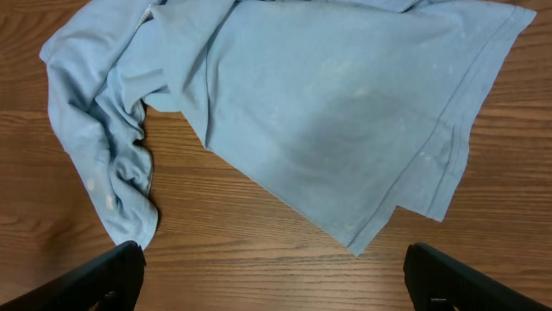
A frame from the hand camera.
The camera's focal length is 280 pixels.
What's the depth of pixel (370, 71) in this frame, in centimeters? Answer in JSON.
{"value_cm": 27.7}
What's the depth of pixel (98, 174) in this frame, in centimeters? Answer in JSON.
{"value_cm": 35.2}
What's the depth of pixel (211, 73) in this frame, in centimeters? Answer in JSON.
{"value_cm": 28.5}
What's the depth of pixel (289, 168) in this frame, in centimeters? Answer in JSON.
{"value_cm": 31.3}
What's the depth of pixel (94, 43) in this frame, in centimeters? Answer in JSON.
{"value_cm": 30.4}
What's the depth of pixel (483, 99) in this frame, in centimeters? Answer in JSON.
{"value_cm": 26.0}
